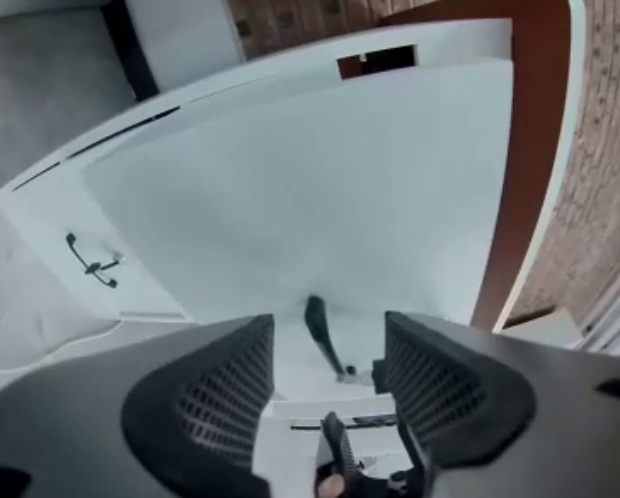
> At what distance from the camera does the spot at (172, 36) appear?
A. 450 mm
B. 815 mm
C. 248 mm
A
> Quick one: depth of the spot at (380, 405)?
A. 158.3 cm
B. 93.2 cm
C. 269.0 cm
B
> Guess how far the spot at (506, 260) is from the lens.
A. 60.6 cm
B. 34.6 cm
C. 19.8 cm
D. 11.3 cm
C
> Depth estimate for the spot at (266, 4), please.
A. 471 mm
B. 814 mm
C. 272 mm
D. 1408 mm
A
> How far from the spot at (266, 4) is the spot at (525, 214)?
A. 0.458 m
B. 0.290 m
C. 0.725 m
C
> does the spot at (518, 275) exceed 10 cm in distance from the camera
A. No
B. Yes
B
